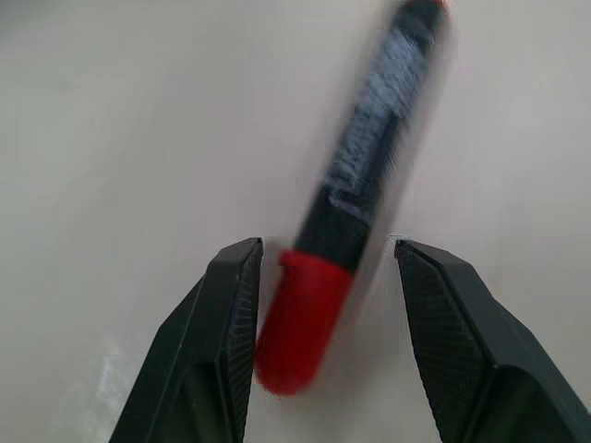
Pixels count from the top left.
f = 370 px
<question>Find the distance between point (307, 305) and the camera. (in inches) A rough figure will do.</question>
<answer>4</answer>
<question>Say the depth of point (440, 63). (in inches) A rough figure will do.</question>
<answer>4</answer>
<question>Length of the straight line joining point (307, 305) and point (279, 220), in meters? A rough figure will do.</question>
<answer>0.03</answer>
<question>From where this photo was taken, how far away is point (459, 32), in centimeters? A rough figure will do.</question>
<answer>11</answer>
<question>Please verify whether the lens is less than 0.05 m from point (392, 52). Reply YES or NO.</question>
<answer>NO</answer>
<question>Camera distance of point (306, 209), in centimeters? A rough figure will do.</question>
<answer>10</answer>
